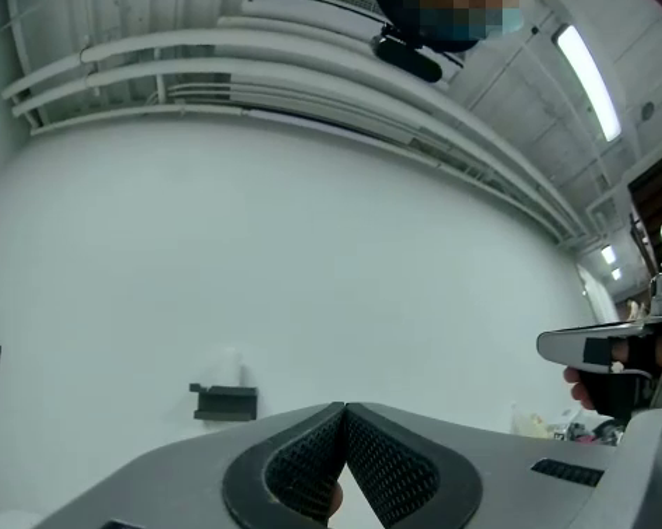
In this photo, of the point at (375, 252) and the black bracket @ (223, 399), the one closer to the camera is the black bracket @ (223, 399).
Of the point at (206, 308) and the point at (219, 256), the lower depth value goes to the point at (206, 308).
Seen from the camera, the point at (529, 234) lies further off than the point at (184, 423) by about 141.0 centimetres.
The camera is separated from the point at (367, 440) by 7.3 centimetres.
